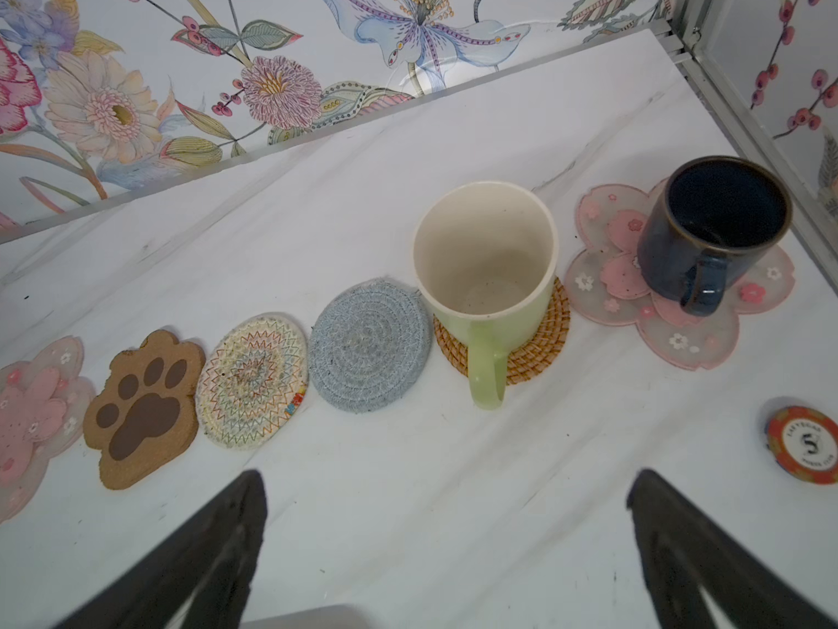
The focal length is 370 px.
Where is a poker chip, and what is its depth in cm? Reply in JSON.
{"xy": [808, 443], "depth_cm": 21.7}
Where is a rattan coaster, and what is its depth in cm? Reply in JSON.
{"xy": [536, 354], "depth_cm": 27.6}
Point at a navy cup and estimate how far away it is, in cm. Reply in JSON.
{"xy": [720, 216], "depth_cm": 24.4}
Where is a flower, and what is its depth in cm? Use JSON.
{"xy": [102, 106], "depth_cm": 41.5}
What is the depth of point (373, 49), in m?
0.417
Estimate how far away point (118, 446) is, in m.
0.318
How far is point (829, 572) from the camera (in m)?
0.201
